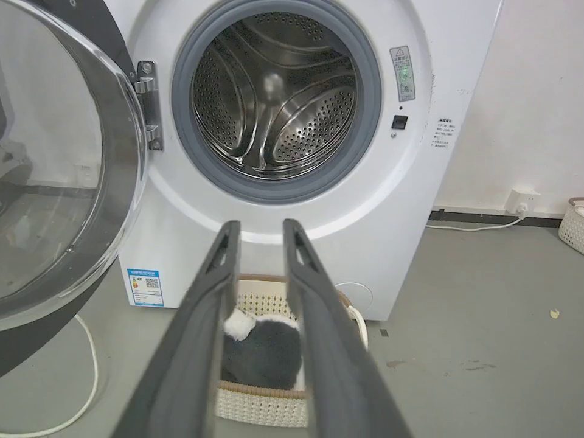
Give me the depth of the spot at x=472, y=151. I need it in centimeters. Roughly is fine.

Roughly 109 cm from the viewpoint.

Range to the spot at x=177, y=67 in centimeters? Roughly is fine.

44 cm from the camera.

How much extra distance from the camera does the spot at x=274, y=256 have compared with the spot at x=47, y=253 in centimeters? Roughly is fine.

The spot at x=274, y=256 sits 30 cm further back.

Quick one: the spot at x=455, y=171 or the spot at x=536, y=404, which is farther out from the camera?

That would be the spot at x=455, y=171.

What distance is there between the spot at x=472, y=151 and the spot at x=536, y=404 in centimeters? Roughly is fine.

Best guess: 79 cm.

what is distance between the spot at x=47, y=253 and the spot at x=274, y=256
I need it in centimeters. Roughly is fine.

The distance is about 38 cm.

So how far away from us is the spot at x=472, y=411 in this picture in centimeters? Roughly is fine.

Estimated at 59 cm.

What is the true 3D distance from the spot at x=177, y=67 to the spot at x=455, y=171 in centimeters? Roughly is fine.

About 104 cm apart.

